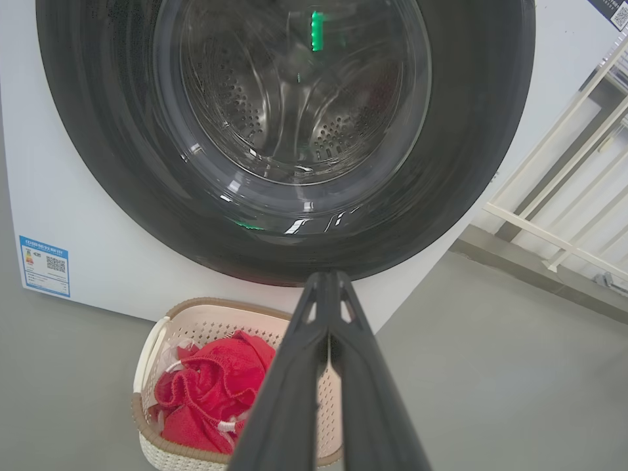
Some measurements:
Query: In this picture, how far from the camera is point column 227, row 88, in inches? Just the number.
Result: 15.3
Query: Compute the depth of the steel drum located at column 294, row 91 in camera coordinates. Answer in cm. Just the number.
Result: 39.1
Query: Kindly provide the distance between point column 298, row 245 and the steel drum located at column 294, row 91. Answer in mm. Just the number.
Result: 194
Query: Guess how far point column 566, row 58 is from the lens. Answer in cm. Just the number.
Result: 32.7
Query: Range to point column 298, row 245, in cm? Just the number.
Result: 42.5
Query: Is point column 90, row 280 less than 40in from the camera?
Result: Yep.
